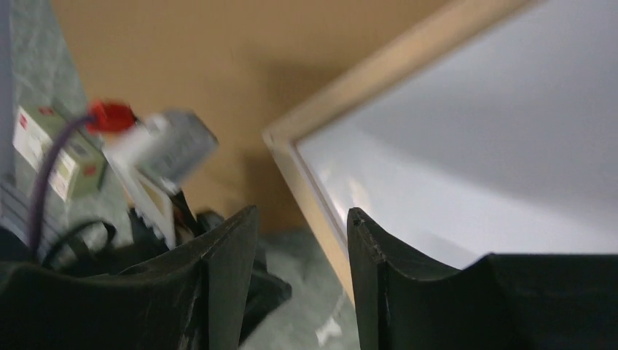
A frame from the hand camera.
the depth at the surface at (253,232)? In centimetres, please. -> 14.0 cm
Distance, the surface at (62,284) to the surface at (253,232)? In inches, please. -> 4.0 in
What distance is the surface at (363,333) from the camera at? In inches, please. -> 4.1 in
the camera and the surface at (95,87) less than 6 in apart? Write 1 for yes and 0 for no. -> 0
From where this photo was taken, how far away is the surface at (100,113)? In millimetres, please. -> 176 mm
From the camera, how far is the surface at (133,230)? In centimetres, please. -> 20.8 cm
